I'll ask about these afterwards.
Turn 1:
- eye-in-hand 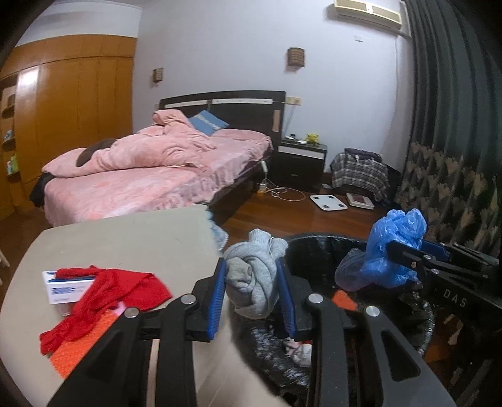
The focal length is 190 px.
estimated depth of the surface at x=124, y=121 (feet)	9
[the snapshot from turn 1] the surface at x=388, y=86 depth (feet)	5
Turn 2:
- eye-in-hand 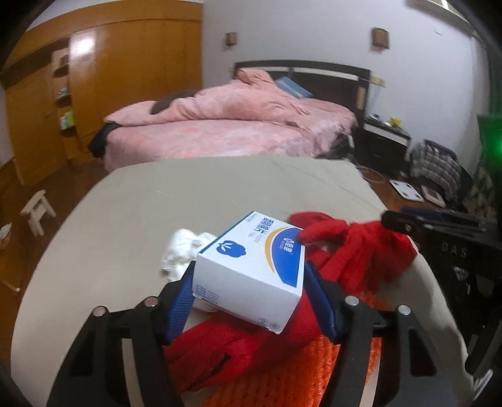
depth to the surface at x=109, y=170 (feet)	4
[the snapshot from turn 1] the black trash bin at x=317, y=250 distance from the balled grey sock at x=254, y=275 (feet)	1
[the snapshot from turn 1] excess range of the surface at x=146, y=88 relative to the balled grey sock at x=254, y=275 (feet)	8
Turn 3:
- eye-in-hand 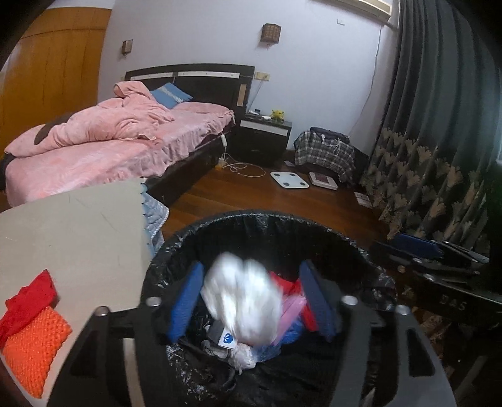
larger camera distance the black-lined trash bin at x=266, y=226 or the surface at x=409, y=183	surface at x=409, y=183
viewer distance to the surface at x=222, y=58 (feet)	5
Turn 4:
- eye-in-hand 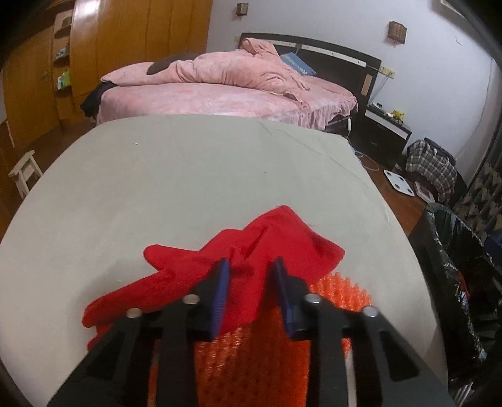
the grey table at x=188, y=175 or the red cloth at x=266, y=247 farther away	grey table
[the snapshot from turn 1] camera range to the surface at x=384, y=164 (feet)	5
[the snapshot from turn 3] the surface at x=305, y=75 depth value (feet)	5
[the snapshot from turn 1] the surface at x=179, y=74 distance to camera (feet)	7
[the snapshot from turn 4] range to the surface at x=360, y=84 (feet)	5
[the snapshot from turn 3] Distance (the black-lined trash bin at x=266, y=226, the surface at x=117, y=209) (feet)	1
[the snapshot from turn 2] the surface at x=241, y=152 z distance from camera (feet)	2
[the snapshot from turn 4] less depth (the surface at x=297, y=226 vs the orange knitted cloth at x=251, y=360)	orange knitted cloth at x=251, y=360
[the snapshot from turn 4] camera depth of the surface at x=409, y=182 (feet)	5
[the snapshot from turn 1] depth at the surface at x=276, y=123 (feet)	7
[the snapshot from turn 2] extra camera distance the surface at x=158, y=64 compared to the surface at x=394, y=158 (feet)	2
